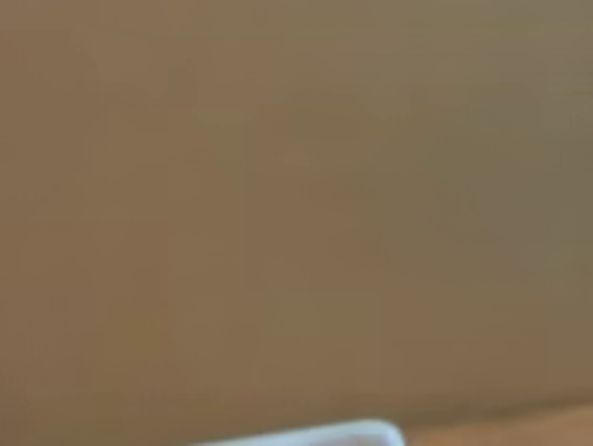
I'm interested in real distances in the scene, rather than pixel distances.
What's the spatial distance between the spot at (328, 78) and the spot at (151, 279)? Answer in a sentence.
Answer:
The vector from the spot at (328, 78) to the spot at (151, 279) has a length of 6.7 in.
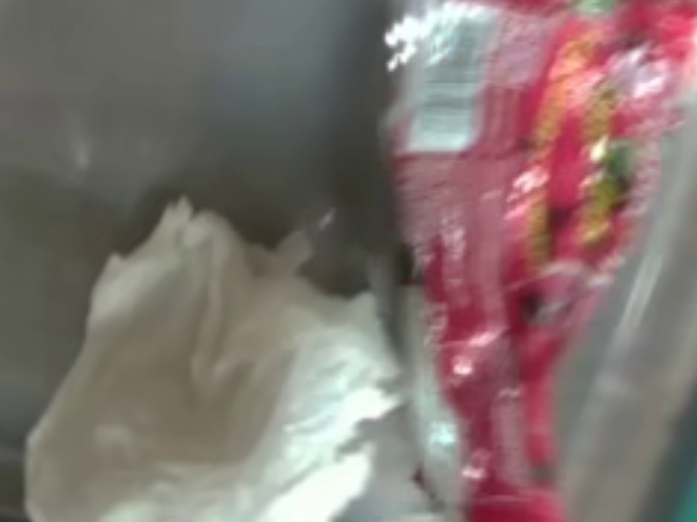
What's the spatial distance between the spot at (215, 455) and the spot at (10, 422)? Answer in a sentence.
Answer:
The vector from the spot at (215, 455) to the spot at (10, 422) has a length of 3.1 in.
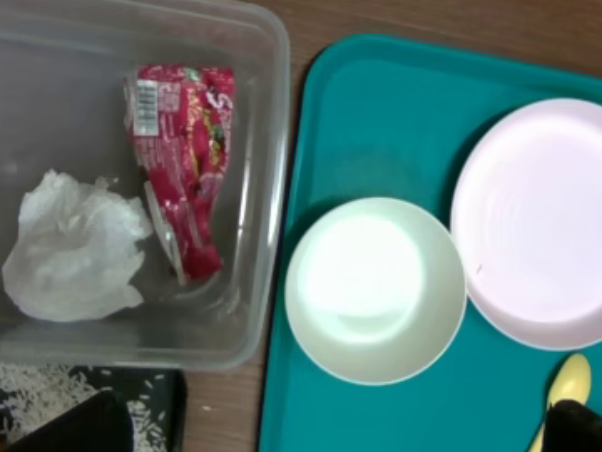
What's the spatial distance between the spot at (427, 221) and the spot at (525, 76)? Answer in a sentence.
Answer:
The vector from the spot at (427, 221) to the spot at (525, 76) has a length of 5.4 in.
